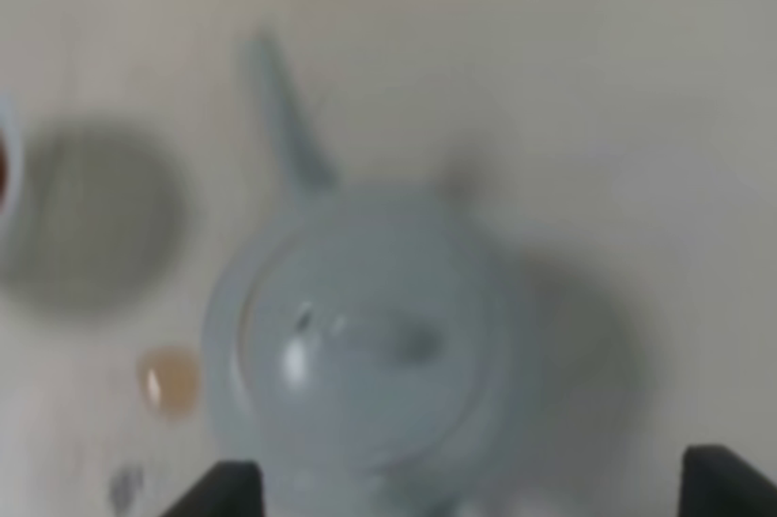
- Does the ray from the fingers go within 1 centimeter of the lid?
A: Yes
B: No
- B
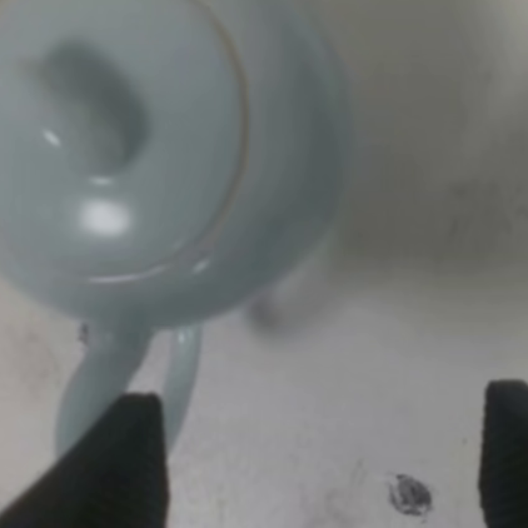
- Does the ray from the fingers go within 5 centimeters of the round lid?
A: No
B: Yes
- A
